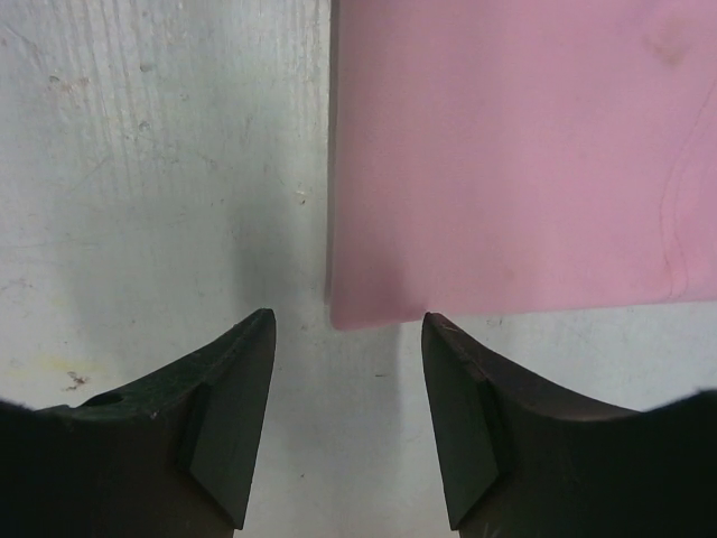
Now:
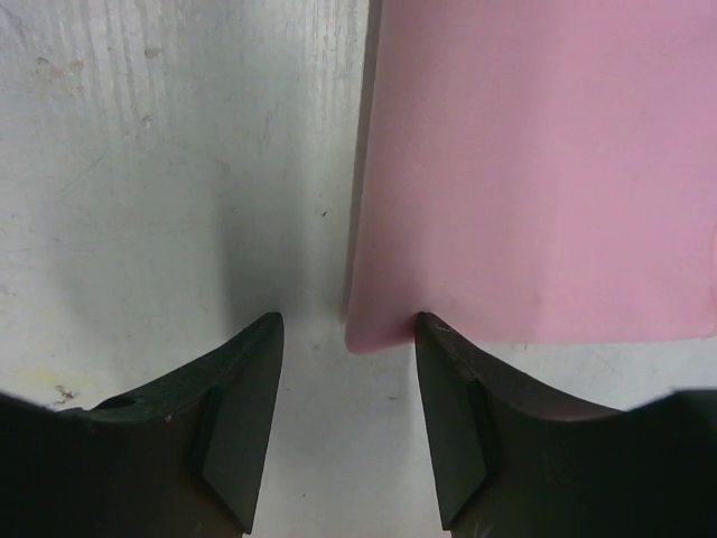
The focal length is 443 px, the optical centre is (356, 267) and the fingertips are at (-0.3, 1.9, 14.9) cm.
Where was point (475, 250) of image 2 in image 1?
[445, 230]
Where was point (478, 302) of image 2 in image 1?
[453, 278]
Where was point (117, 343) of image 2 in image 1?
[122, 329]
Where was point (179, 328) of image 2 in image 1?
[178, 314]
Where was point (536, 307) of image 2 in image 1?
[508, 281]
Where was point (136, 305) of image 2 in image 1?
[138, 293]
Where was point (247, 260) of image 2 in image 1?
[236, 247]
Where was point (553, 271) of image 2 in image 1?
[520, 246]
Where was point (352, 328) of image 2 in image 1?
[336, 309]
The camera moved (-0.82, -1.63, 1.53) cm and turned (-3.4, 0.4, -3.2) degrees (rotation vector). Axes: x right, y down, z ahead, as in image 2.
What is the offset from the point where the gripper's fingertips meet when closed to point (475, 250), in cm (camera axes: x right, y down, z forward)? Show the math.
Match in image 1: (445, 230)
Lens distortion: small
Corrected for the turn = (445, 230) rotated by (3.4, -0.4, 3.2) degrees = (445, 208)
Shift in y = 208 - 250 = -42 px
Pixels from centre = 208 - 267 = -59 px
Depth = (focal length * move down - pixels from centre * move ahead) / shift = (443 * (-1.63) - (-59) * 1.53) / (-42) = (-722.09 - (-90.27)) / (-42) = -631.82 / (-42) = 15.0 cm
Right of the camera = (x - centre x) * depth / focal length = (475 - 356) * 15.0 / 443 = 4.0 cm
Down from the camera = (y - centre y) * depth / focal length = (250 - 267) * 15.0 / 443 = -0.6 cm
Offset = (right, down, depth) - fingertips = (4.0, -0.6, 15.0) - (-0.3, 1.9, 14.9) = (4.3, -2.5, 0.1) cm
Is that point where the fingertips would close? no
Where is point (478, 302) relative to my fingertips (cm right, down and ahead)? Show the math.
Match in image 1: (453, 278)
Lens distortion: small
Corrected for the turn = (453, 278) rotated by (3.4, -0.4, 3.2) degrees = (450, 257)
Shift in y = 257 - 302 = -45 px
Pixels from centre = 257 - 267 = -10 px
Depth = (focal length * move down - pixels from centre * move ahead) / shift = (443 * (-1.63) - (-10) * 1.53) / (-45) = (-722.09 - (-15.3)) / (-45) = -706.79 / (-45) = 15.7 cm
Right of the camera = (x - centre x) * depth / focal length = (478 - 356) * 15.7 / 443 = 4.3 cm
Down from the camera = (y - centre y) * depth / focal length = (302 - 267) * 15.7 / 443 = 1.2 cm
Offset = (right, down, depth) - fingertips = (4.3, 1.2, 15.7) - (-0.3, 1.9, 14.9) = (4.6, -0.7, 0.8) cm
Is that point where the fingertips would close? maybe
